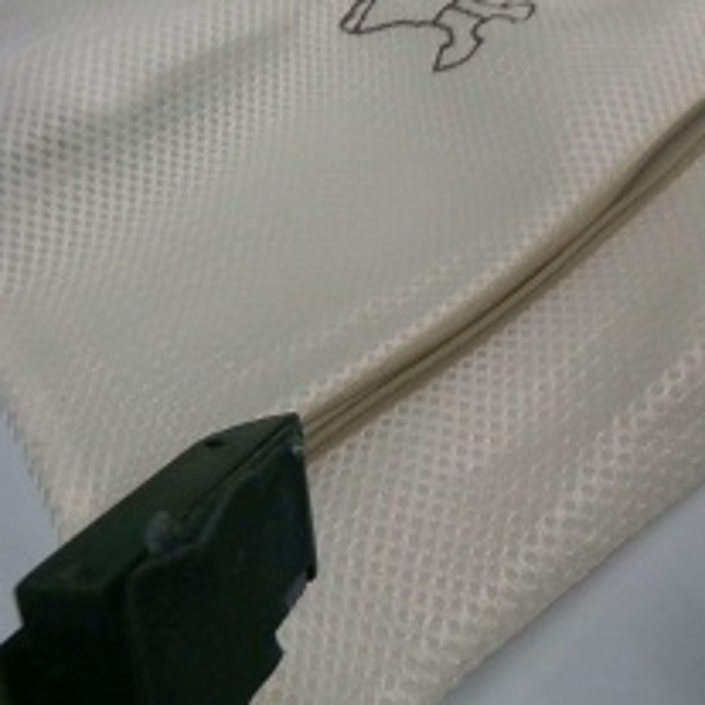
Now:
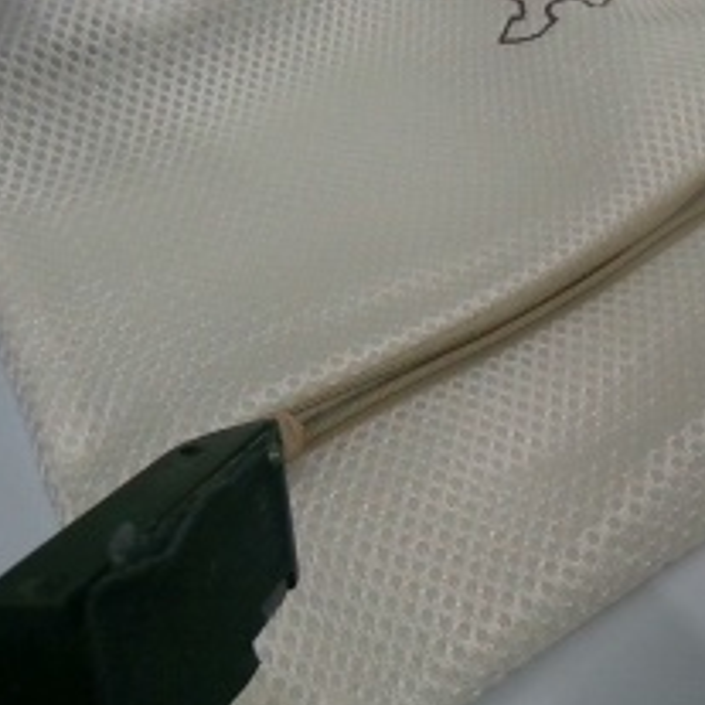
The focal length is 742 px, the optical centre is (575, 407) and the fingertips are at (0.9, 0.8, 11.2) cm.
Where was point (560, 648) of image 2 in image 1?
[532, 630]
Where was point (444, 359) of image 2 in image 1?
[404, 376]
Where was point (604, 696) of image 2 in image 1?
[576, 669]
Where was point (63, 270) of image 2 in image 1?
[58, 349]
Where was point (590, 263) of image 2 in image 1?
[534, 265]
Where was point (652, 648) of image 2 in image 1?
[627, 620]
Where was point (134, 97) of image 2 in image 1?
[106, 180]
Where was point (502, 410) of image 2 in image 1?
[461, 416]
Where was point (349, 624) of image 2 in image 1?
[333, 632]
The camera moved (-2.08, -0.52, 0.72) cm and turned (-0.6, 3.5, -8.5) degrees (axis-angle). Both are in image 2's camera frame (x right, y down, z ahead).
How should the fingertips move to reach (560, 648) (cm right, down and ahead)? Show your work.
In image 1: (532, 630)
Lens distortion: small
Corrected for the turn = (532, 630) rotated by (0.6, -3.5, 8.5) degrees = (455, 611)
Parallax in x = 455 − 560 = -105 px
Pixels from centre = 455 − 575 = -120 px
Depth = (focal length × move right − pixels from centre × move ahead) ÷ parallax = (742 × (-2.08) − (-120) × 0.72) ÷ (-105) = (-1543.36 − (-86.4)) ÷ (-105) = -1456.96 ÷ (-105) = 13.9 cm
Right of the camera = (x − centre x) × depth ÷ focal length = (560 − 575) × 13.9 ÷ 742 = -0.3 cm
Down from the camera = (y − centre y) × depth ÷ focal length = (648 − 407) × 13.9 ÷ 742 = 4.5 cm
From the fingertips = (right, down, depth) − fingertips = (-0.3, 4.5, 13.9) − (0.9, 0.8, 11.2) = (-1.2, 3.7, 2.7) cm
Between the fingers? no
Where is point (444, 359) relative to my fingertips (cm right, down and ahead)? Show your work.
In image 1: (404, 376)
Lens distortion: small
Corrected for the turn = (404, 376) rotated by (0.6, -3.5, 8.5) degrees = (363, 339)
Parallax in x = 363 − 444 = -81 px
Pixels from centre = 363 − 575 = -212 px
Depth = (focal length × move right − pixels from centre × move ahead) ÷ parallax = (742 × (-2.08) − (-212) × 0.72) ÷ (-81) = (-1543.36 − (-152.64)) ÷ (-81) = -1390.72 ÷ (-81) = 17.2 cm
Right of the camera = (x − centre x) × depth ÷ focal length = (444 − 575) × 17.2 ÷ 742 = -3.0 cm
Down from the camera = (y − centre y) × depth ÷ focal length = (359 − 407) × 17.2 ÷ 742 = -1.1 cm
From the fingertips = (right, down, depth) − fingertips = (-3.0, -1.1, 17.2) − (0.9, 0.8, 11.2) = (-3.9, -1.9, 6.0) cm
Between the fingers? no
